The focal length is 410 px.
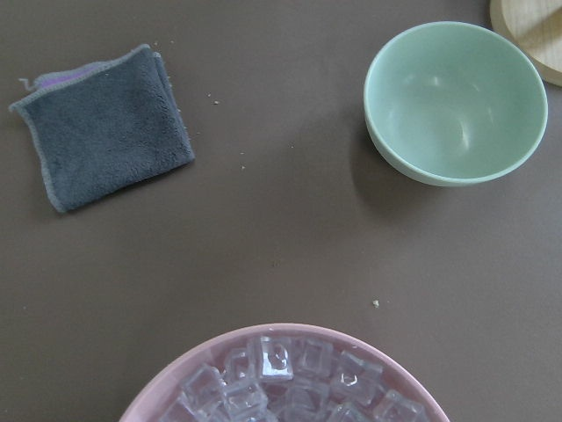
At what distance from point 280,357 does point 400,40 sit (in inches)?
9.79

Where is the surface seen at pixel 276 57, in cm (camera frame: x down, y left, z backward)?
(-14.1, 0.6, -37.8)

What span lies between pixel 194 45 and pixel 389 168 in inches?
8.46

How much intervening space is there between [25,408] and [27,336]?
0.053m

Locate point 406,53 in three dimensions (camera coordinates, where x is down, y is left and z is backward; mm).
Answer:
(-125, -99, -325)

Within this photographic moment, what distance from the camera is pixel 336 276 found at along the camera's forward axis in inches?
12.78

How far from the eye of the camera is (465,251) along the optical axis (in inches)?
12.88

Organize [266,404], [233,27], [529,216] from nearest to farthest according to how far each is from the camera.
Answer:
[266,404], [529,216], [233,27]

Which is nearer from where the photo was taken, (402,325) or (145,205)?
(402,325)

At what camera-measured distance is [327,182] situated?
34.5cm

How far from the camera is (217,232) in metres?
0.337

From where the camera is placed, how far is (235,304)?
321 mm

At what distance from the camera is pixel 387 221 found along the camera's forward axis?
335 mm

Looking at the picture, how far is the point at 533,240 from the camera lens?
32.8cm

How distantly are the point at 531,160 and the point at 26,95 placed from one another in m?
0.454

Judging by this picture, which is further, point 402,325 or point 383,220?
point 383,220

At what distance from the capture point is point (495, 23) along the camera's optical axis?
1.229 feet

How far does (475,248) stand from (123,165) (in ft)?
0.974

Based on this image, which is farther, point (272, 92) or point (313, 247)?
point (272, 92)

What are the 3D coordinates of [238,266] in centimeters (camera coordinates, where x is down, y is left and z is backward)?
(4.6, 3.5, -32.9)

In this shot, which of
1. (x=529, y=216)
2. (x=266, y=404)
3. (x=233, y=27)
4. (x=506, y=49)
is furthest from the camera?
(x=233, y=27)

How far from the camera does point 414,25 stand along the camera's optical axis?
0.383m

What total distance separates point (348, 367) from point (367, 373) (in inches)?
0.44
